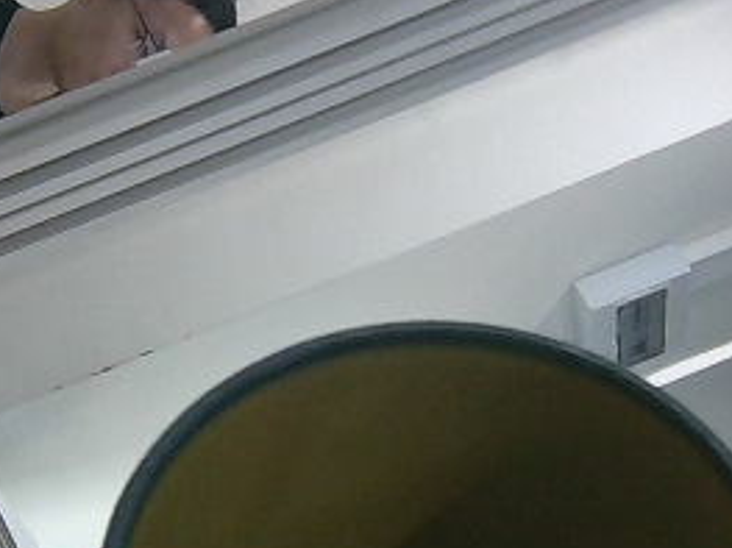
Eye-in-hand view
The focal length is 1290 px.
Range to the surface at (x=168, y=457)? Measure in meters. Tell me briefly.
0.154 metres from the camera.
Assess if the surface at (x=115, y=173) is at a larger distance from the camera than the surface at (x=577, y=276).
no
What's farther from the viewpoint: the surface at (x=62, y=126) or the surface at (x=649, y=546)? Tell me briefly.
The surface at (x=62, y=126), I'd say.
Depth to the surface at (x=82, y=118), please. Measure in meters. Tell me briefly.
That's 0.590 metres.
